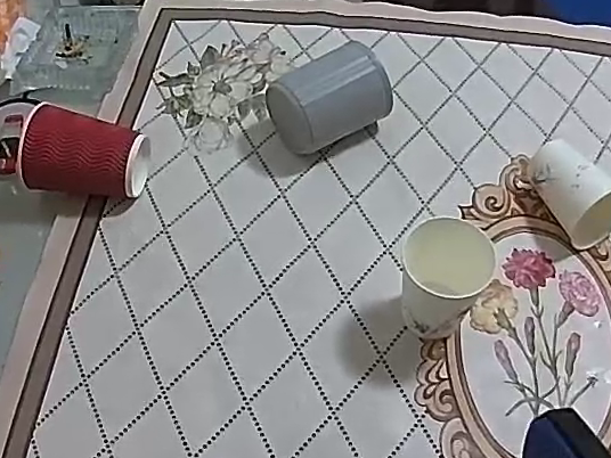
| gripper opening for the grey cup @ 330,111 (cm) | 8.4 |
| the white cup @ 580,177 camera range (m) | 0.581 |
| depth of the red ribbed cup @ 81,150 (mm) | 640 |
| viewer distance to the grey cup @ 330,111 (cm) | 65.4 |
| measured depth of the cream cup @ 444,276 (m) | 0.508 |
